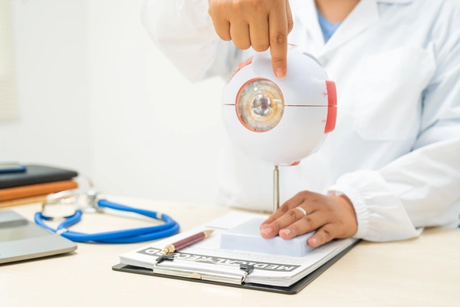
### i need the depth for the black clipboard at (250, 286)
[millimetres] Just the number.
940

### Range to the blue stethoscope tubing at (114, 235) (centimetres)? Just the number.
111.8

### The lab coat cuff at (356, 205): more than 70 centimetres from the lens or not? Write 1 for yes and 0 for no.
1

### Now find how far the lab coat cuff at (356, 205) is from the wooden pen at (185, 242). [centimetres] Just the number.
27.8

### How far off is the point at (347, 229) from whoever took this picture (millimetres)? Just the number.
1138

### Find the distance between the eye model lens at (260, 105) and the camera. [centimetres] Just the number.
103.4

